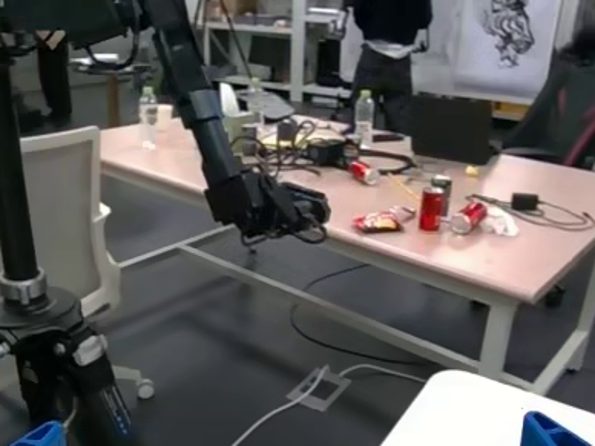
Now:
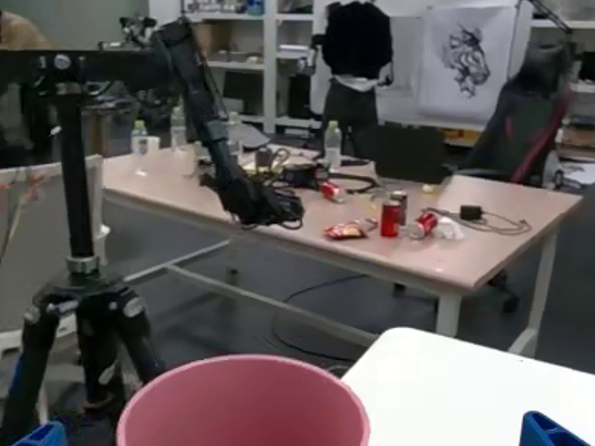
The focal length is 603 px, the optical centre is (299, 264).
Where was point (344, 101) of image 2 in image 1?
[376, 69]
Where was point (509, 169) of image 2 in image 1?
[562, 149]
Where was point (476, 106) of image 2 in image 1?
[518, 76]
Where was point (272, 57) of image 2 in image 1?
[300, 20]
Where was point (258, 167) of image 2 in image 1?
[279, 141]
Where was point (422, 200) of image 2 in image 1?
[465, 184]
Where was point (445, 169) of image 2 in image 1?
[491, 148]
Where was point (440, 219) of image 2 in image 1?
[490, 211]
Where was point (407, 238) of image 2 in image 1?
[449, 232]
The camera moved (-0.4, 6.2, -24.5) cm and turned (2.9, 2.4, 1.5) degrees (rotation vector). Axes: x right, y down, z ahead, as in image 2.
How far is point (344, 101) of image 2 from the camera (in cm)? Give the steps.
Same point in image 1: (376, 69)
Lens distortion: small
Without the rotation = (376, 69) rotated by (-2.9, -2.4, -1.5) degrees = (345, 101)
Disparity in x = 345 - 344 = 1 px, too small to triangulate
Depth: about 482.1 cm
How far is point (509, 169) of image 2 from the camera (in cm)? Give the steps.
Same point in image 1: (562, 149)
Lens distortion: small
Without the rotation = (562, 149) rotated by (-2.9, -2.4, -1.5) degrees = (528, 176)
Disparity in x = 528 - 509 = 19 px
Pixels from centre = 528 - 299 = 229 px
Depth = (focal length * move right - pixels from centre * move ahead) / disparity = (603 * (-0.4) - 229 * (-24.5)) / 19 = (-241.2 - (-5610.5)) / 19 = 5369.3 / 19 = 282.6 cm
